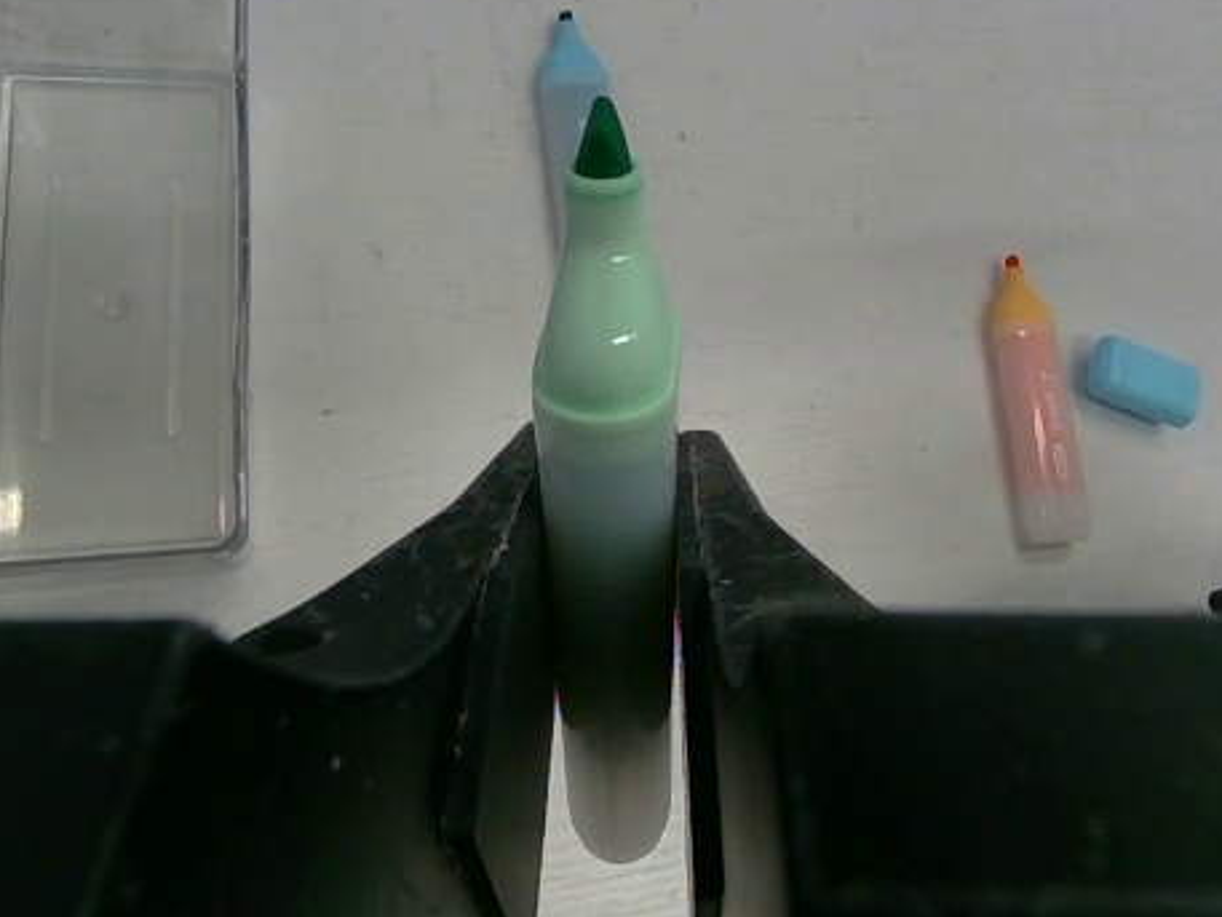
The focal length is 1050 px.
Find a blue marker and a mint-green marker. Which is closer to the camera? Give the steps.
Blue marker: pixel (570, 76), depth: about 35.1 cm
Mint-green marker: pixel (608, 364), depth: about 9.8 cm
Compare the depths: 9.8 < 35.1
Closer: mint-green marker
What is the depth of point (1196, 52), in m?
0.45
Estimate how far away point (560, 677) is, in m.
0.12
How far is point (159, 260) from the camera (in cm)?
30.8
